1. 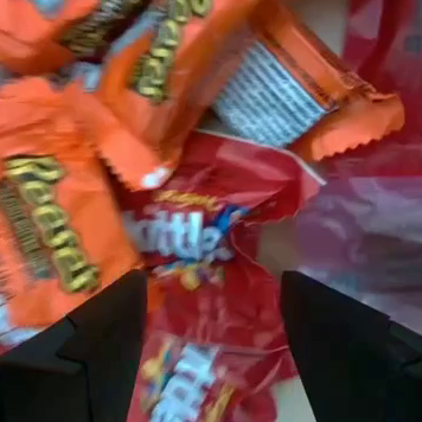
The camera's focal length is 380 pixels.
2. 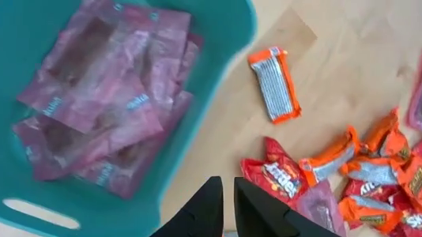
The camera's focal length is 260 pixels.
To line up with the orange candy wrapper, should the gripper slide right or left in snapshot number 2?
right
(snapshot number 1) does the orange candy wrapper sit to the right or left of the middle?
left
